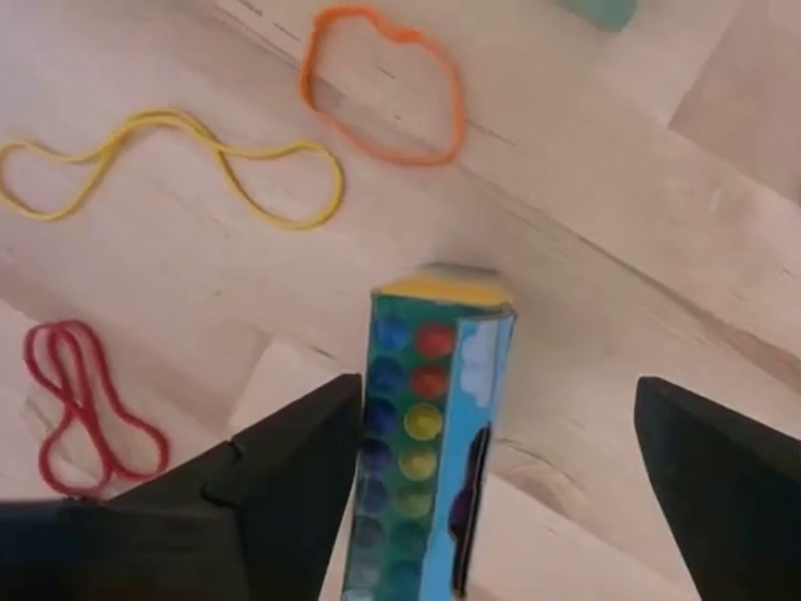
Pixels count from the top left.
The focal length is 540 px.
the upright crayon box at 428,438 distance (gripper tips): 2 cm
